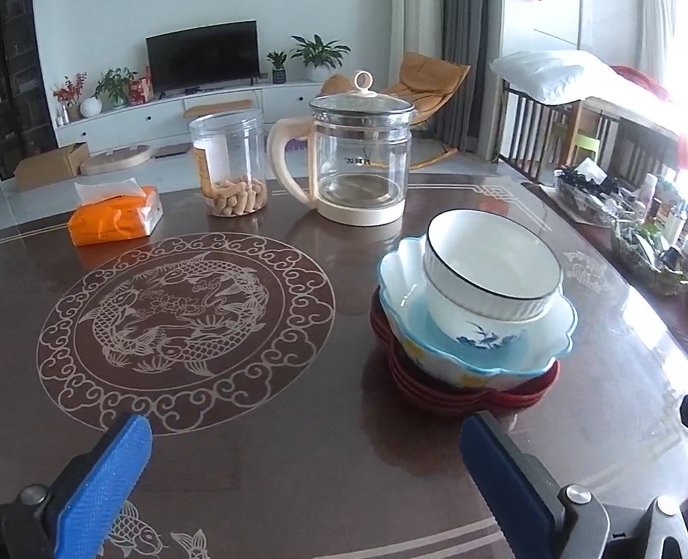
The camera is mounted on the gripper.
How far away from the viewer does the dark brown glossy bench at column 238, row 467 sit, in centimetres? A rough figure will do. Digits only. 25
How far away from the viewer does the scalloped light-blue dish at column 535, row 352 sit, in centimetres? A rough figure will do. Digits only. 26
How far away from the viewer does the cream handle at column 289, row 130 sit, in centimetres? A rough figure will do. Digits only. 49
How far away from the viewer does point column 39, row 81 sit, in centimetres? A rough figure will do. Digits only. 194
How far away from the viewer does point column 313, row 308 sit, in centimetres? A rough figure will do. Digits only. 40
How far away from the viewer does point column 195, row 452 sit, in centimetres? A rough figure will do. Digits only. 25
